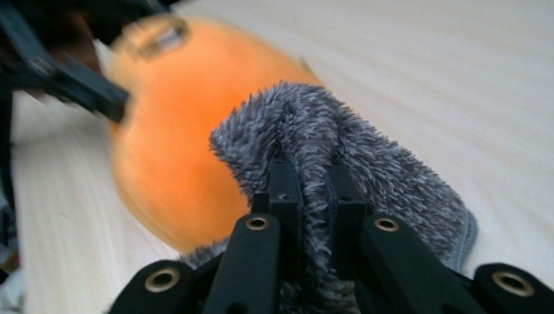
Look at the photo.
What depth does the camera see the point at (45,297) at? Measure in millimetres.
173 millimetres

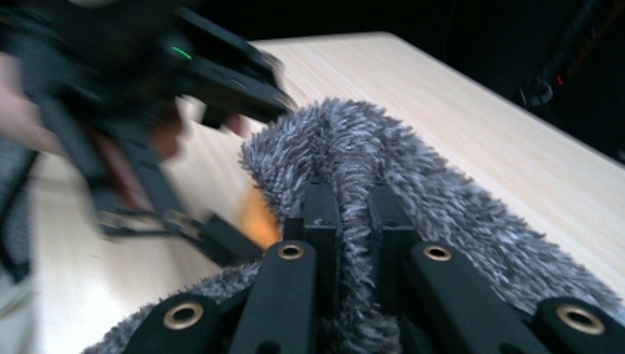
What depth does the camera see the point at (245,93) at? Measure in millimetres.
150 millimetres

